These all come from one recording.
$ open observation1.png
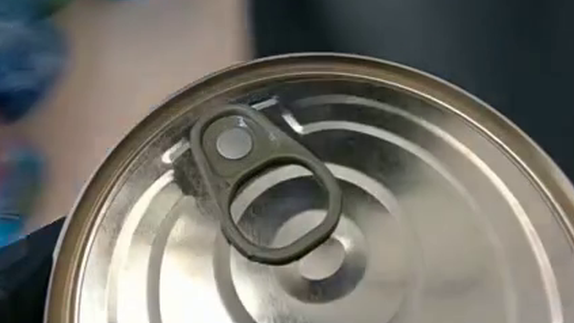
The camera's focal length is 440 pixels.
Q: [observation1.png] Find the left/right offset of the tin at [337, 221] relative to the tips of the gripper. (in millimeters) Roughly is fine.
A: Right 1 mm.
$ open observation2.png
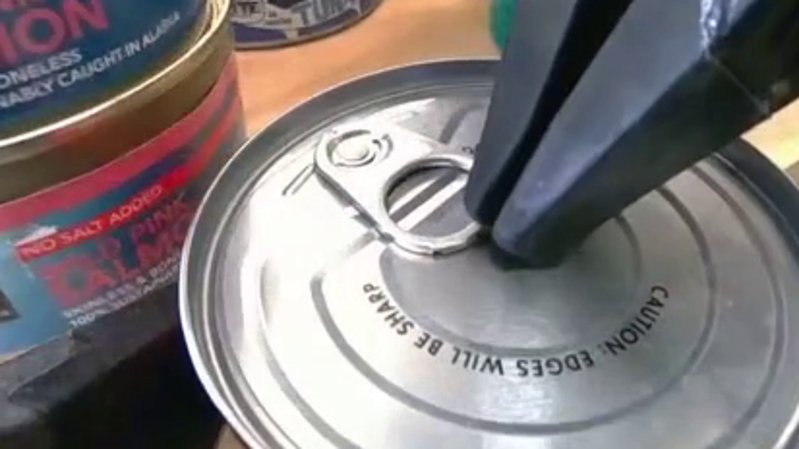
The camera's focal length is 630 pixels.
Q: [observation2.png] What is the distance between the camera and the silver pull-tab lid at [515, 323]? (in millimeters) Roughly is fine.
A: 83 mm.
